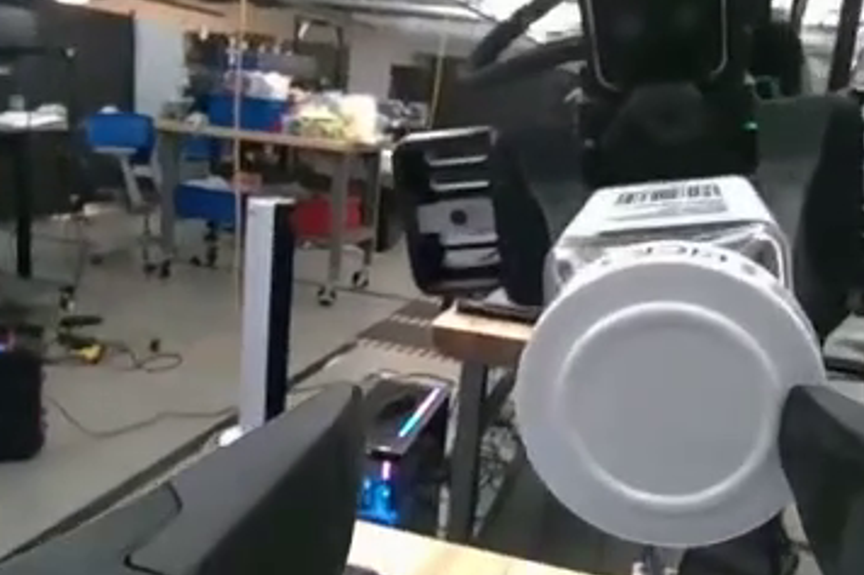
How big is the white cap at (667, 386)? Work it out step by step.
True size ≈ 4.3 cm
Edges: (625, 537), (707, 245)
Apparent size = sqrt((707 - 625)^2 + (537 - 245)^2) = 303 px
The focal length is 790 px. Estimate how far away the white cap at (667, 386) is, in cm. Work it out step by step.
Depth = focal length * true size / apparent size = 790 * 4.3 / 303 = 11.2 cm
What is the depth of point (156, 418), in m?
3.023
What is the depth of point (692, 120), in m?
0.244
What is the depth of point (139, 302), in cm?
442.3
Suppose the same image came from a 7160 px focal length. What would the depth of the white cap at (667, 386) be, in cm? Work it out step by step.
Depth = focal length * true size / apparent size = 7160 * 4.3 / 303 = 101.6 cm
